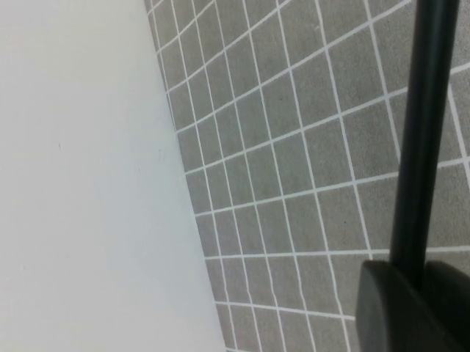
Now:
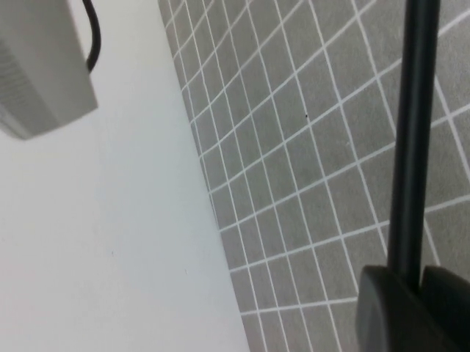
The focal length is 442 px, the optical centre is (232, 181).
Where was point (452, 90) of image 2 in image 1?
out of view
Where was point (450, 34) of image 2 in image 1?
out of view
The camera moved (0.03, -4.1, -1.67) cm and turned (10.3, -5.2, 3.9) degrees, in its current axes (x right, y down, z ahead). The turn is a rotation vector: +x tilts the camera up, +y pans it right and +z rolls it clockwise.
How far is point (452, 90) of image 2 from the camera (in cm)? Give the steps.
In image 1: out of view, so can't triangulate
Estimated depth ≈ 27.1 cm
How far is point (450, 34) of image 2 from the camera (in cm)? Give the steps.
In image 1: out of view, so can't triangulate
Estimated depth ≈ 26.8 cm
